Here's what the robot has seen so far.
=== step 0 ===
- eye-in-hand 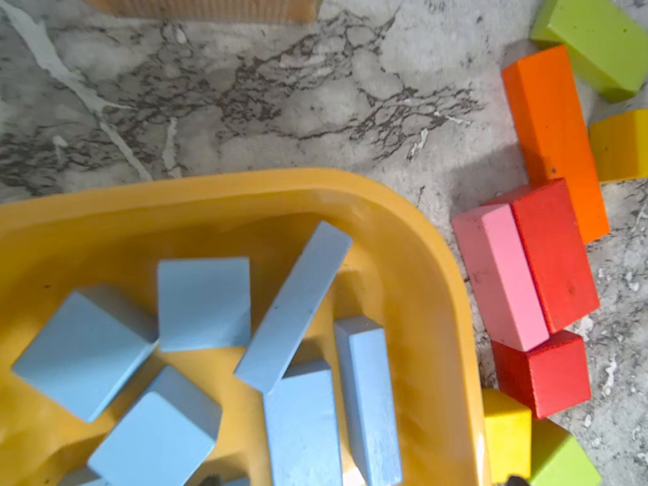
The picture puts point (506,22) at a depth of 7.9 inches.
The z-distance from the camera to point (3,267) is 5.2 inches.
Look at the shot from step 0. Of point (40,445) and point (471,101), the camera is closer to point (40,445).
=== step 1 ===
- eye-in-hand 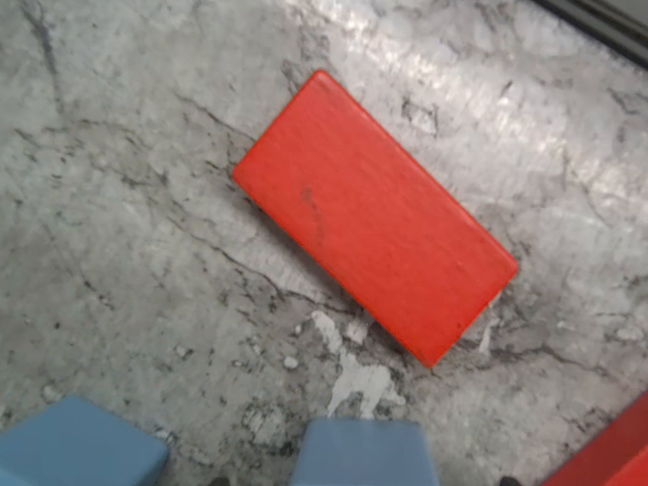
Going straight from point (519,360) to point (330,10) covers 3.6 inches.
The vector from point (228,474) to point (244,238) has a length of 2.2 inches.
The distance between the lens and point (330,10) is 4.0 inches.
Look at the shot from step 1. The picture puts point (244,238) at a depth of 4.1 inches.
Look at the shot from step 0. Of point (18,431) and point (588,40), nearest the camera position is point (18,431).
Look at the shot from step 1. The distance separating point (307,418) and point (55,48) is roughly 4.0 inches.
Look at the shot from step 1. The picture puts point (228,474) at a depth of 4.2 inches.
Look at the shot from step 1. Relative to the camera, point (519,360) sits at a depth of 3.9 inches.
